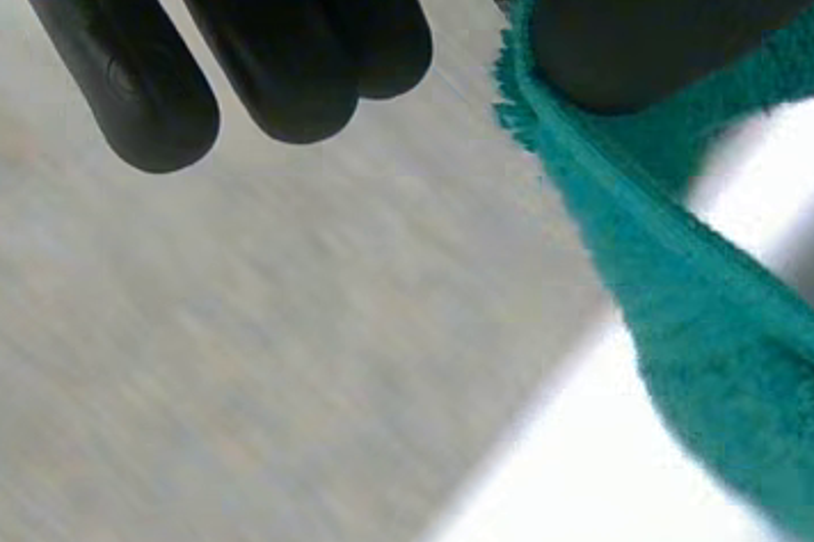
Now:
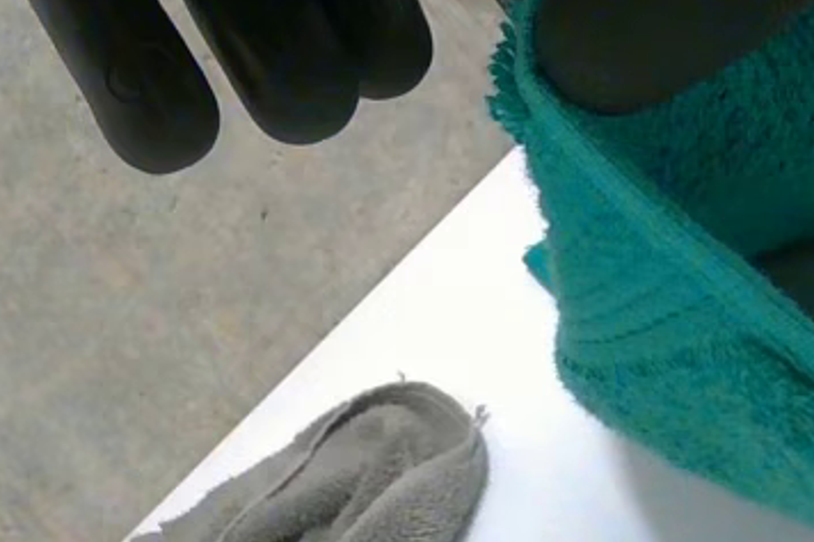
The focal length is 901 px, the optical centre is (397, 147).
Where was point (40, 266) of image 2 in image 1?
[160, 454]
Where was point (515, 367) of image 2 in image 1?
out of view
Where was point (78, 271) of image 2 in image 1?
[199, 456]
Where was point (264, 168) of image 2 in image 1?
[378, 331]
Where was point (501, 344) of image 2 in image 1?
[667, 532]
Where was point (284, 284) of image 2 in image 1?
[410, 453]
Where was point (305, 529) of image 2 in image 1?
out of view
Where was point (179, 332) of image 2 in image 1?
[306, 513]
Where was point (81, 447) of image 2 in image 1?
out of view
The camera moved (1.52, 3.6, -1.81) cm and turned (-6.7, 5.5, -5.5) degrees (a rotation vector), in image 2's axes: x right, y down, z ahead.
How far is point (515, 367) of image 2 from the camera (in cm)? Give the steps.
Match in image 1: out of view, so can't triangulate
Depth ≈ 41.9 cm
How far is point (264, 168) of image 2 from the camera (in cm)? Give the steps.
Match in image 1: (378, 331)
Lens distortion: small
With the camera's turn undone = (378, 331) rotated by (6.7, -5.5, 5.5) degrees = (280, 218)
Shift in y = 218 - 168 = 50 px
Pixels from centre = 218 - 147 = 71 px
Depth = (focal length · move down - pixels from centre · move ahead) / shift = (901 · 3.6 - 71 · (-1.81)) / 50 = (3243.6 - (-128.51)) / 50 = 3372.11 / 50 = 67.4 cm
